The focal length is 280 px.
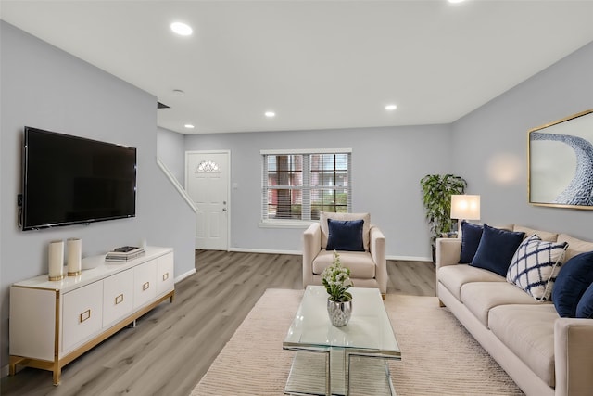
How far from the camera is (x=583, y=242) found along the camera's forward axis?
80.6 inches

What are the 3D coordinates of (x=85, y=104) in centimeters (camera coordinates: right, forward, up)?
(-193, 254, 86)

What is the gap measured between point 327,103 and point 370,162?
178cm

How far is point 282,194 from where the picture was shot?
5.55 meters

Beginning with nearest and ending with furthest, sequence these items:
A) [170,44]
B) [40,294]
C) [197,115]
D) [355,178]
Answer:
[40,294], [170,44], [197,115], [355,178]

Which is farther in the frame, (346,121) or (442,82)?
(346,121)

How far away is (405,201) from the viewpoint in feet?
16.4

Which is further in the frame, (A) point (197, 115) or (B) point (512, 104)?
(A) point (197, 115)

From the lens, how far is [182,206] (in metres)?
3.92

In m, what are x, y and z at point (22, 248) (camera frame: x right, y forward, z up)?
(-2.01, 2.03, -0.37)

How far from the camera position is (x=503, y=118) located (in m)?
3.33

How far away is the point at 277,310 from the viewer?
289cm

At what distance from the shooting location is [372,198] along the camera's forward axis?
5086 millimetres

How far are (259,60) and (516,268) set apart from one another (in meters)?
2.79

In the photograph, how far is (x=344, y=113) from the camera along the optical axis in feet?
13.7

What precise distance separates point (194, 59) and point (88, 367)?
2579 millimetres

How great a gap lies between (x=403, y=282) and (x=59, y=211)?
153 inches

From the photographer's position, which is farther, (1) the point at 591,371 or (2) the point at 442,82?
(2) the point at 442,82

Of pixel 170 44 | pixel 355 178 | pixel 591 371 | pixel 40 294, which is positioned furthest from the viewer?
pixel 355 178

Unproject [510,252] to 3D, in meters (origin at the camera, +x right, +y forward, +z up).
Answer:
(1.89, 2.45, -0.48)

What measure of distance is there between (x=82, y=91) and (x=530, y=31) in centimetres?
370

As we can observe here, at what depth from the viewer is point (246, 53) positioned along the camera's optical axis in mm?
2377

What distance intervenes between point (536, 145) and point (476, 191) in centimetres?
139
